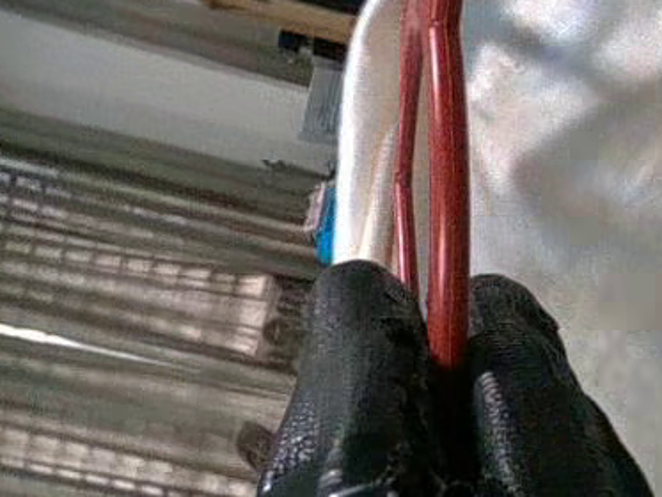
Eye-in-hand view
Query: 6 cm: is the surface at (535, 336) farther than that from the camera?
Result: yep
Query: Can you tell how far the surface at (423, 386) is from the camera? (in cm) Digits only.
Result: 6.8
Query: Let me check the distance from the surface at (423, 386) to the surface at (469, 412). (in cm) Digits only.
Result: 0.5
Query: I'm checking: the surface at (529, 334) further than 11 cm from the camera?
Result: nope
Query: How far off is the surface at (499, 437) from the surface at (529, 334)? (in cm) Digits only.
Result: 1.4
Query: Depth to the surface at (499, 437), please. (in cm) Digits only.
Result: 6.3
